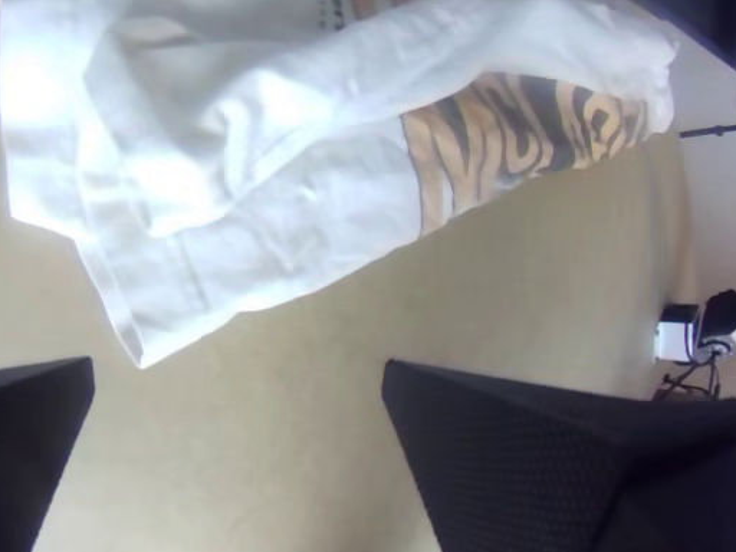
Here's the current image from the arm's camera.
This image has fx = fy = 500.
Who is nearer to the camera, the spot at [592, 42] or the spot at [649, 281]?
spot at [592, 42]

How far does the camera sit from the spot at [621, 262]? (Unit: m) Leave out the unit.
0.503

What is the direct line distance between the spot at [649, 281] and the spot at [229, 145]? (Unit: m) Leave out the unit.
0.590

